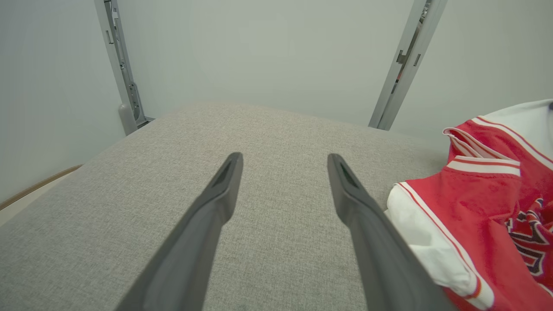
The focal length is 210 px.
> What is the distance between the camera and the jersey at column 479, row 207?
About 0.229 metres.
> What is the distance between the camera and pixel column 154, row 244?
About 0.200 metres.
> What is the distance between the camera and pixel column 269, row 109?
About 0.482 metres.
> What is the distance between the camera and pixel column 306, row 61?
About 0.686 metres.
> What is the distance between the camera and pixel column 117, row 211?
About 0.223 metres.
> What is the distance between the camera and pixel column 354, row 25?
About 0.604 metres.
